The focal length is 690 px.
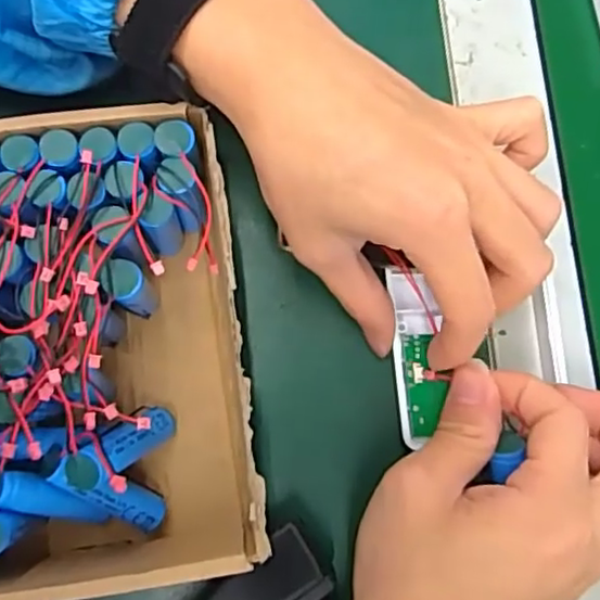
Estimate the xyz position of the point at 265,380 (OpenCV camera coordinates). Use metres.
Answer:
(-0.015, 0.034, 0.291)

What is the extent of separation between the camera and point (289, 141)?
22.3cm

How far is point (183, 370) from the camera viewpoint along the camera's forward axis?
0.28 metres

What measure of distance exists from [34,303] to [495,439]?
0.17 meters

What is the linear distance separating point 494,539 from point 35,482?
154 mm

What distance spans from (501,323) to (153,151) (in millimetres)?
161

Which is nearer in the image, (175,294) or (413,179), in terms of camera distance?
(413,179)

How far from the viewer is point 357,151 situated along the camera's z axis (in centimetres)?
22.1

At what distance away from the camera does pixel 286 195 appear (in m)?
0.23

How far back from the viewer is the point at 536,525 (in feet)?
0.72

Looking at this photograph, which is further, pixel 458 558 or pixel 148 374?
pixel 148 374

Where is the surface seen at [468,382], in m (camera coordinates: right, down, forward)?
(0.062, 0.031, 0.262)

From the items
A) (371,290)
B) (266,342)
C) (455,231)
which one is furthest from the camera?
(266,342)

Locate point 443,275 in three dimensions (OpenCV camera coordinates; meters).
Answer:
(0.046, -0.008, 0.224)

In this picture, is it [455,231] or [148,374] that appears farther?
[148,374]

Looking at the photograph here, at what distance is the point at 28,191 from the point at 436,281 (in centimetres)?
14.5

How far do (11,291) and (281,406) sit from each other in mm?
119

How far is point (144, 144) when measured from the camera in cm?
24.3

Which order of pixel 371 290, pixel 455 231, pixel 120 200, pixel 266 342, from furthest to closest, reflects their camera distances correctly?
pixel 266 342
pixel 371 290
pixel 120 200
pixel 455 231

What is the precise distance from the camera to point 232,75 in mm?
222

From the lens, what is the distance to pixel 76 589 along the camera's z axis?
219mm

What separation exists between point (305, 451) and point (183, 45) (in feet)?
0.54

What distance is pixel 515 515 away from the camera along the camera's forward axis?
221mm
